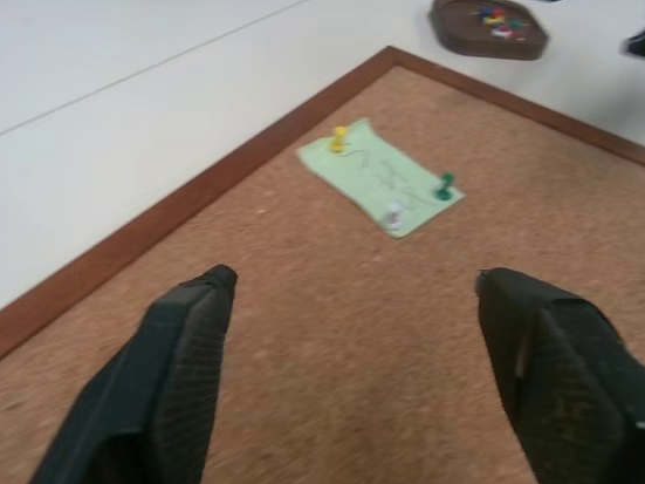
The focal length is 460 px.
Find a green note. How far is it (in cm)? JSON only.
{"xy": [370, 172], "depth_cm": 23.9}
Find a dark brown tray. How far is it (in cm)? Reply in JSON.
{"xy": [461, 31], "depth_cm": 36.0}
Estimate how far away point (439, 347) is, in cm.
17.5
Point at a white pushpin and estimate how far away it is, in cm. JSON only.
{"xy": [393, 210], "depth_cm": 21.9}
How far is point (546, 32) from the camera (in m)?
0.366
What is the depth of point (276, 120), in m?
0.264
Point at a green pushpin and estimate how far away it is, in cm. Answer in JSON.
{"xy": [443, 195], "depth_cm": 23.2}
